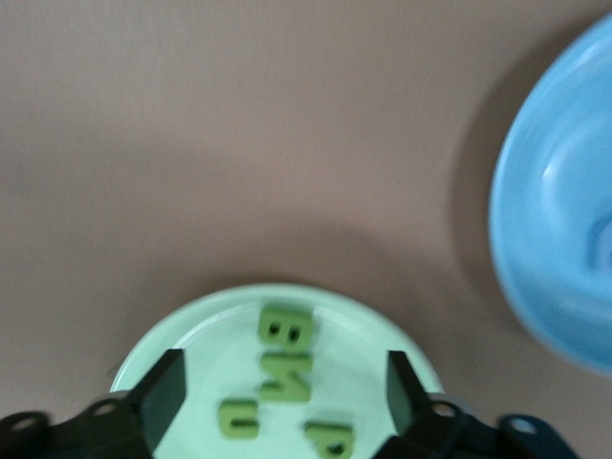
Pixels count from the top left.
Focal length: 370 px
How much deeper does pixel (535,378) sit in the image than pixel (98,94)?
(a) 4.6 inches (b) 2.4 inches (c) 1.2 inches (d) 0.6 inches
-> (c) 1.2 inches
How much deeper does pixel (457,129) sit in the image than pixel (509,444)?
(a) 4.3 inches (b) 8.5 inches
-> (a) 4.3 inches
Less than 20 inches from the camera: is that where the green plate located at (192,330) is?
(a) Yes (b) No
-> (a) Yes
